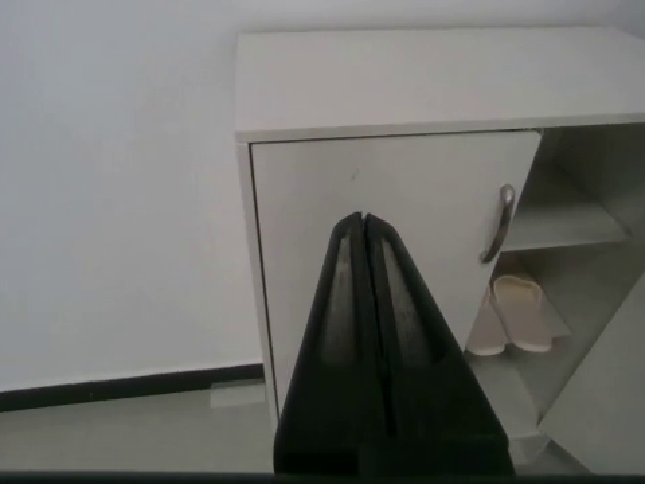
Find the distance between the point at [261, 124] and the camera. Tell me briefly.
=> The point at [261, 124] appears at a camera distance of 30.7 centimetres.
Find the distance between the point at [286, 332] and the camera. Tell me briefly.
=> The point at [286, 332] appears at a camera distance of 44.2 centimetres.
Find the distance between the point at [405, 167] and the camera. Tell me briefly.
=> The point at [405, 167] appears at a camera distance of 34.1 centimetres.
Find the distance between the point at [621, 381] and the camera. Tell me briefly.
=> The point at [621, 381] appears at a camera distance of 61.7 centimetres.
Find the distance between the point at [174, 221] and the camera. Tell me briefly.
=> The point at [174, 221] appears at a camera distance of 67.6 centimetres.
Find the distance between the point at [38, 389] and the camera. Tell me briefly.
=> The point at [38, 389] appears at a camera distance of 87.8 centimetres.
